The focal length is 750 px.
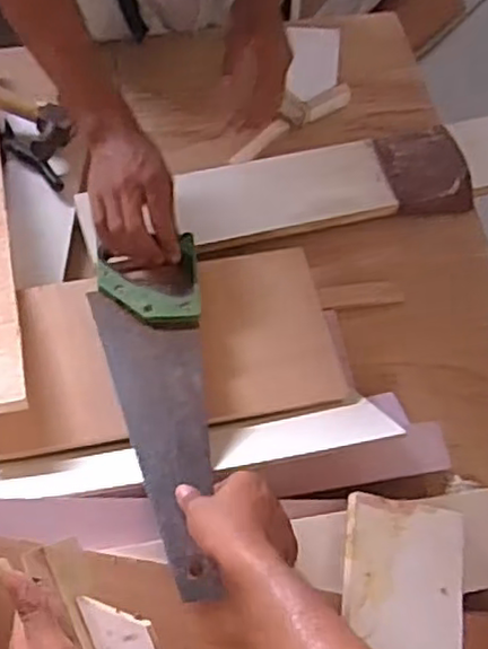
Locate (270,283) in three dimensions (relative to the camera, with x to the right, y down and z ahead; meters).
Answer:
(0.027, -0.043, 0.858)

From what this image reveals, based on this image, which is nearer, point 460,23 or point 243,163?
point 243,163

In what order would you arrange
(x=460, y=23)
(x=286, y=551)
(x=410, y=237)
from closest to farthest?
1. (x=286, y=551)
2. (x=410, y=237)
3. (x=460, y=23)

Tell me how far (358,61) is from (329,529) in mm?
682

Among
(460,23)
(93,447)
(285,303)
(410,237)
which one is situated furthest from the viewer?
(460,23)

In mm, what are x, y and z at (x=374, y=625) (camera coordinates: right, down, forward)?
(114, 264, 644)

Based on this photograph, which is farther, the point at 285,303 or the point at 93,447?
the point at 285,303

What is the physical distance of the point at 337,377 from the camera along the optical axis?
823 mm

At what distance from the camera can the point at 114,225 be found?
0.805 metres

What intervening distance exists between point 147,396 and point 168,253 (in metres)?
0.174

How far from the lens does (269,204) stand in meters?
0.981

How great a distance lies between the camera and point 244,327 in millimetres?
834

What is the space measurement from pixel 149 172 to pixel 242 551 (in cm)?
44.0

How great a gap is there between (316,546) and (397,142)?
1.734 ft

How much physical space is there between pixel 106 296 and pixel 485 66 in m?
1.326

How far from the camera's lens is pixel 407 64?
1.098m

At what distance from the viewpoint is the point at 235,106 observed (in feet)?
2.957

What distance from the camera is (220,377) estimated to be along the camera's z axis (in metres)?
0.811

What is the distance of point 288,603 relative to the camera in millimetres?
495

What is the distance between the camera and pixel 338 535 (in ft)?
2.283

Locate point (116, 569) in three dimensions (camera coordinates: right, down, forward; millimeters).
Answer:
(-104, 202, 588)

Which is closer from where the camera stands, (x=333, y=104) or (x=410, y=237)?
(x=410, y=237)

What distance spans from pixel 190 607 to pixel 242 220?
20.32 inches
